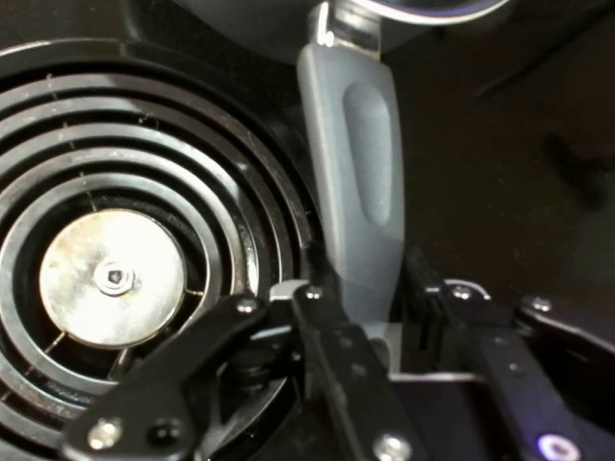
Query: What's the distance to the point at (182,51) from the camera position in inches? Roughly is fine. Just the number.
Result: 9
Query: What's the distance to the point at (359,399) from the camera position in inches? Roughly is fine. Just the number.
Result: 3
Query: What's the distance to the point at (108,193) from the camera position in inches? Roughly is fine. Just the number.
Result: 8
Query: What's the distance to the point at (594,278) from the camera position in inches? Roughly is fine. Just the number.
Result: 12
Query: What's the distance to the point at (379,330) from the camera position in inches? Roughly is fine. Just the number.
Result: 6
